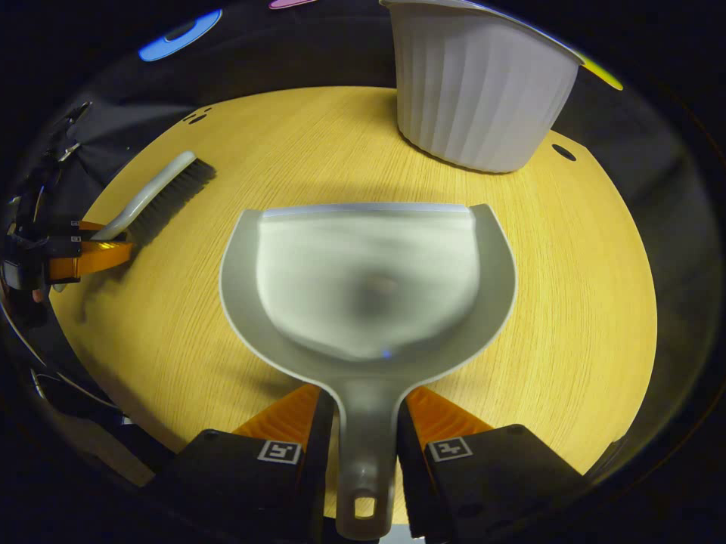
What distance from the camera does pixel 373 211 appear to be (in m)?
0.180

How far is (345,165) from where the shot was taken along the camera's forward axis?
23.1 centimetres

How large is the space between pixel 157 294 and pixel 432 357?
10.32 inches

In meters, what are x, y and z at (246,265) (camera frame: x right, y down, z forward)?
(-0.089, -0.006, 0.170)

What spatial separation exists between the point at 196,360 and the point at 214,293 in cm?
7.0

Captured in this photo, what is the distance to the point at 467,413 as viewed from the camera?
8.8cm

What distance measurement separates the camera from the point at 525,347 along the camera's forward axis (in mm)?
150

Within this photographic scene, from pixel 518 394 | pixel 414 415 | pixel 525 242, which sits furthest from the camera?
pixel 525 242

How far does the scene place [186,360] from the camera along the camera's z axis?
0.509 ft

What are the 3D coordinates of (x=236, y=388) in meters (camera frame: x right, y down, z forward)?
(-0.097, 0.102, 0.147)

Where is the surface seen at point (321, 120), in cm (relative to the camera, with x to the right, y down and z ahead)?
(-5.7, -24.6, 27.6)

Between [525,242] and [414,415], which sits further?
[525,242]

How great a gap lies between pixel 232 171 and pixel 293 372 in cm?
26.6

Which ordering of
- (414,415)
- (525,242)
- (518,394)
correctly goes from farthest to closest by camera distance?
1. (525,242)
2. (518,394)
3. (414,415)

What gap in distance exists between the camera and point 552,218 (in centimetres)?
19.8

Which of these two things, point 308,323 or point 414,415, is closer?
point 414,415

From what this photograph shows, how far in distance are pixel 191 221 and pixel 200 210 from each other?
0.058 feet

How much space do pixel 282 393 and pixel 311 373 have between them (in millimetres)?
46

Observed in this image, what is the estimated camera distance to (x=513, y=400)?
0.132 m

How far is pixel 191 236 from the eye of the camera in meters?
0.206

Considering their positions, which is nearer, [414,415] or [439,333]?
[414,415]

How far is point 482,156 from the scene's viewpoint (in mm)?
197

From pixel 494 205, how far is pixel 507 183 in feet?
0.166
